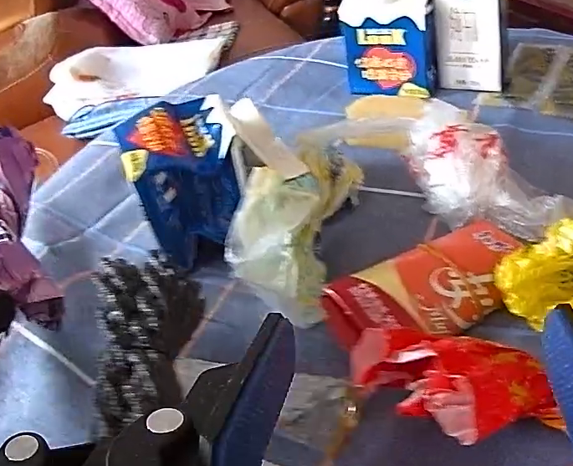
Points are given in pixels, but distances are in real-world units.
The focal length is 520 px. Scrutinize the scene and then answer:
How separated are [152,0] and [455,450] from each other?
162.4 cm

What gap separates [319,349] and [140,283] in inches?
3.26

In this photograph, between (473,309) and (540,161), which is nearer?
(473,309)

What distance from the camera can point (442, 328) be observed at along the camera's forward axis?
20.6 cm

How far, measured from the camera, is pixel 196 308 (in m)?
0.207

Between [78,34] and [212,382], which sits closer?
[212,382]

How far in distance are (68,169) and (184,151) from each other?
183 mm

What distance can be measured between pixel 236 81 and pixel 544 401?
0.408 m

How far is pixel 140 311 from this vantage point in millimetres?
189

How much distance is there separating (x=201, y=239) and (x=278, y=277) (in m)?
0.102

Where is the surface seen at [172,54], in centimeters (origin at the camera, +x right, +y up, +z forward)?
(-29.7, 42.6, 120.9)

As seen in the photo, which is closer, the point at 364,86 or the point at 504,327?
the point at 504,327

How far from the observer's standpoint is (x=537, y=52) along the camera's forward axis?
1.363 ft

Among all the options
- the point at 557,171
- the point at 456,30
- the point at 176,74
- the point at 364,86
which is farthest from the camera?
the point at 176,74

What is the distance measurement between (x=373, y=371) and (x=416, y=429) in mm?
30

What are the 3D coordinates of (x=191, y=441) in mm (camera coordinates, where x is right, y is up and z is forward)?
(-17, -34, 79)

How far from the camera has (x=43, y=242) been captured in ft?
1.034

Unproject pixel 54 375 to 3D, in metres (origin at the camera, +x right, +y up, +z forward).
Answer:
(-0.117, -0.070, 0.231)

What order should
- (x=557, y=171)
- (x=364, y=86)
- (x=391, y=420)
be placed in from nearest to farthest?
(x=391, y=420)
(x=557, y=171)
(x=364, y=86)

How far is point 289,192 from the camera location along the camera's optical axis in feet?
0.807

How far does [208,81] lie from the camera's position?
1.625ft

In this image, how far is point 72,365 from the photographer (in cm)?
23.7

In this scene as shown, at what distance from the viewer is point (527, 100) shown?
0.361 m
